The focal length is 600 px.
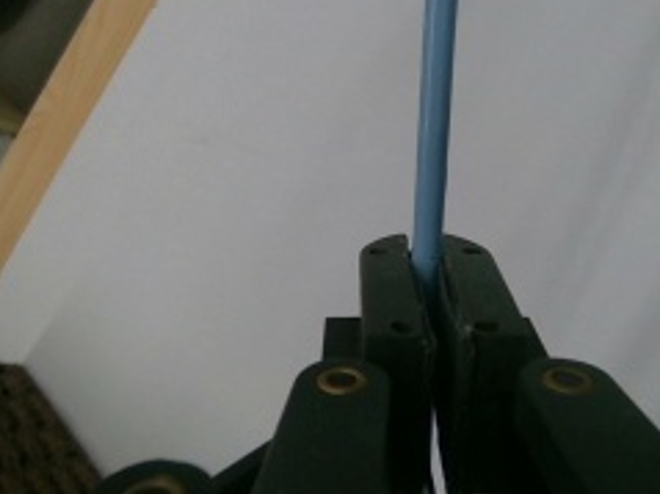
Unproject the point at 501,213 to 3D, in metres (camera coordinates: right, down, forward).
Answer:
(0.067, -0.013, 0.230)

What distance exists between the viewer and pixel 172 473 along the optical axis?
59 millimetres

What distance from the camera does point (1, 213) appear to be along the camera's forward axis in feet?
1.409

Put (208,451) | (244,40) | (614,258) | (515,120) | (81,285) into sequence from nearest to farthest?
(614,258)
(515,120)
(208,451)
(244,40)
(81,285)

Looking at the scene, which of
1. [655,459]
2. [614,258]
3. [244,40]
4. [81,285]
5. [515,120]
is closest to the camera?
[655,459]

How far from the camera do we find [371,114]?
27.0cm

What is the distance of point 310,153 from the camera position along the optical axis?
0.284 metres

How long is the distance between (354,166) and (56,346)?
20.8cm

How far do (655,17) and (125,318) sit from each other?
11.13 inches

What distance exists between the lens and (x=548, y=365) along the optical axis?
7.4 centimetres

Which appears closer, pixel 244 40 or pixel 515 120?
pixel 515 120

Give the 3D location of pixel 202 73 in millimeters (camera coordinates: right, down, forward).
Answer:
(-69, -95, 331)

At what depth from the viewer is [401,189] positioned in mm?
255

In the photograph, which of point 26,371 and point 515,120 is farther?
point 26,371

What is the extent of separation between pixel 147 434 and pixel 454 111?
8.42 inches

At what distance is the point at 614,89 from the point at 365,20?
12.0 cm

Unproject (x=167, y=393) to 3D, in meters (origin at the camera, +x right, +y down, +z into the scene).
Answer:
(-0.080, 0.073, 0.301)

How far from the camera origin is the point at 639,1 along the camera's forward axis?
21.8 cm

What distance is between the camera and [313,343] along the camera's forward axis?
0.862ft

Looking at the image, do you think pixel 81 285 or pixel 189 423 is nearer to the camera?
pixel 189 423

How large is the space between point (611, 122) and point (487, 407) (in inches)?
6.84

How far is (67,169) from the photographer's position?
37.7 cm

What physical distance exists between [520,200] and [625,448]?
0.587ft
